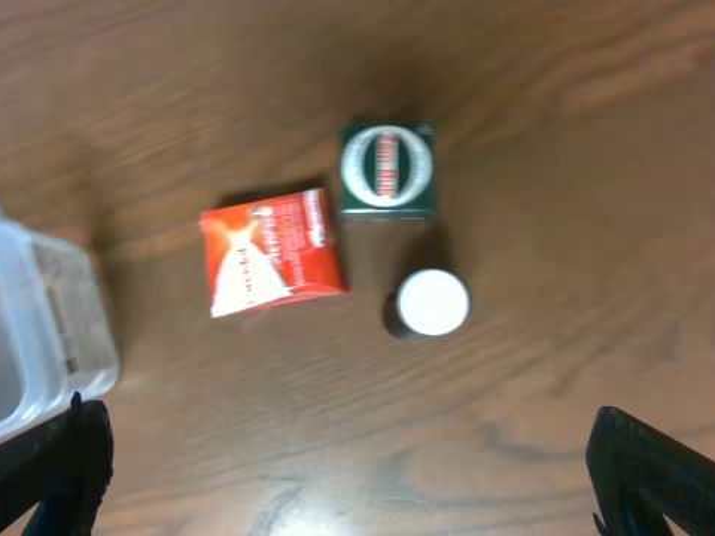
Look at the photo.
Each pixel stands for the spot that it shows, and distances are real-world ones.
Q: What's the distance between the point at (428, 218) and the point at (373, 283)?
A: ~59 mm
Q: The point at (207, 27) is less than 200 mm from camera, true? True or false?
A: false
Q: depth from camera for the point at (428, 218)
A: The depth is 337 mm.
